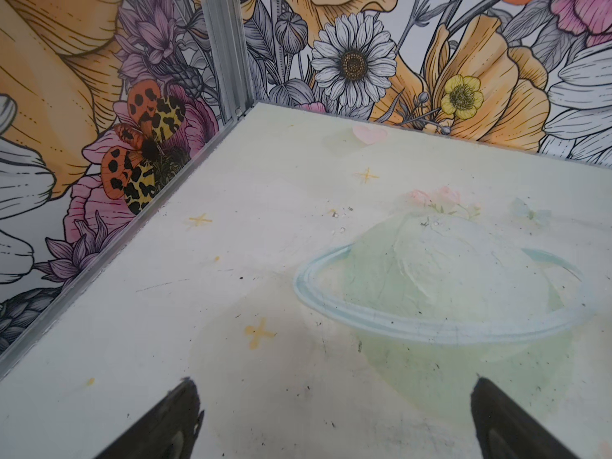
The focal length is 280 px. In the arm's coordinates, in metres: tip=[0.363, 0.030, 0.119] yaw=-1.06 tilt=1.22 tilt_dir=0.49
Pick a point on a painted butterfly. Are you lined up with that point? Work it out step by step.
Painted butterfly: at (136, 171)
Where the gripper would land, going straight down: (326, 454)
Gap right in the picture ≈ -0.237 m
Gap up in the picture ≈ 0.265 m
Picture right, in the arm's axes = (cos(yaw), sin(yaw)) = (cos(-1.06), sin(-1.06)) = (0.489, -0.872)
Picture up, in the arm's axes = (-sin(yaw), cos(yaw)) = (0.872, 0.489)
Move = gap right · picture right + gap up · picture up = -0.237 · (0.489, -0.872) + 0.265 · (0.872, 0.489) = (0.115, 0.336) m
Goal = tip + move = (0.363, 0.030) + (0.115, 0.336) = (0.478, 0.366) m
Distance to move = √(0.115² + 0.336²) = 0.355 m
Lined up (within 0.02 m)? 0.355 ≥ 0.02, so no
